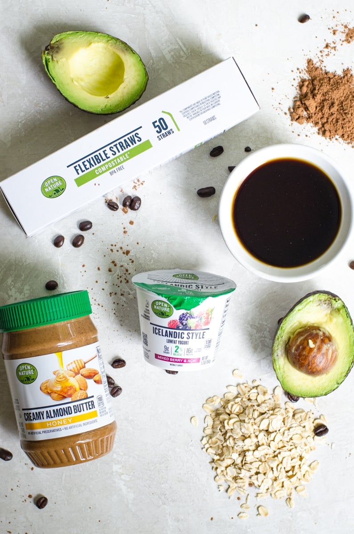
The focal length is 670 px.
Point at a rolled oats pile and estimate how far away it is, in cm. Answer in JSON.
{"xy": [259, 443], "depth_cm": 60.1}
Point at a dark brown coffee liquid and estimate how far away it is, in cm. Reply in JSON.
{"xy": [287, 212], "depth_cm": 55.7}
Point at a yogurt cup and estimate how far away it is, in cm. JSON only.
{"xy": [181, 317], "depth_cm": 51.9}
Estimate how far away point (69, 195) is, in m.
0.548
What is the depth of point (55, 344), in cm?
51.0
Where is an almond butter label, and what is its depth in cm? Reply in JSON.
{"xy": [60, 393], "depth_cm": 50.4}
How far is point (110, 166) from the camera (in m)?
0.548
